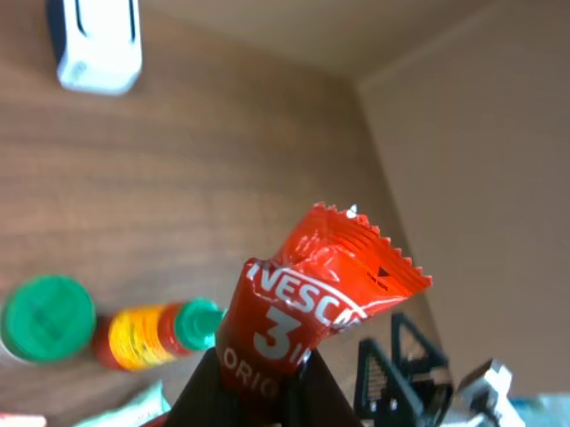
Depth reading at the spot at x=109, y=281? I need it in inches. Roughly is fine.
17
Which of the spot at x=258, y=311 and the spot at x=130, y=55 is at the greater distance from the camera?
spot at x=130, y=55
What's the depth of the spot at x=83, y=253 in this frame? I need it in inches. Roughly is fine.
17
Which is closer to where the photo was taken from, the spot at x=292, y=149 or the spot at x=180, y=194?
spot at x=180, y=194
Has the spot at x=541, y=218 got more than 10 inches of space between it and the camera? (yes/no)
Yes
